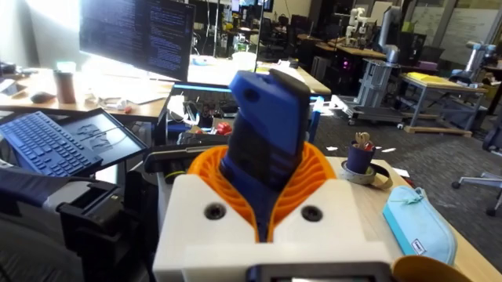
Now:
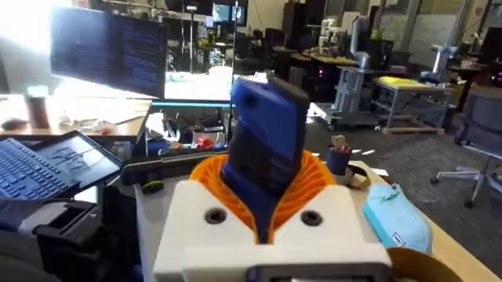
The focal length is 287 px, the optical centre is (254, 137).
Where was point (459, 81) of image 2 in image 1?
[493, 82]
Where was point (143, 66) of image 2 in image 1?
[168, 47]
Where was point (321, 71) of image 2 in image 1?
[345, 63]
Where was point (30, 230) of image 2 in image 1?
[54, 207]
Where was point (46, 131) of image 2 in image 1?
[72, 106]
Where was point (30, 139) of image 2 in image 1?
[57, 114]
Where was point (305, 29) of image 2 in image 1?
[333, 17]
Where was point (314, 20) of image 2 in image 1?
[343, 9]
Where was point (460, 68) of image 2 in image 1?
[495, 68]
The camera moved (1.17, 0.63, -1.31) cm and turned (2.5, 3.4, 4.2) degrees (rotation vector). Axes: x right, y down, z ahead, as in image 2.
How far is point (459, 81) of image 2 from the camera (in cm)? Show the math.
In image 1: (493, 82)
Lens distortion: small
Corrected for the turn = (493, 82) rotated by (-2.5, -3.4, -4.2) degrees = (460, 81)
Parallax in x = 460 - 459 = 1 px, too small to triangulate
Depth ~ 463.3 cm
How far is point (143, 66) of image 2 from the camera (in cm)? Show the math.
In image 1: (168, 47)
Lens distortion: small
Corrected for the turn = (168, 47) rotated by (-2.5, -3.4, -4.2) degrees = (144, 66)
Parallax in x = 144 - 143 = 1 px, too small to triangulate
Depth ~ 136.6 cm
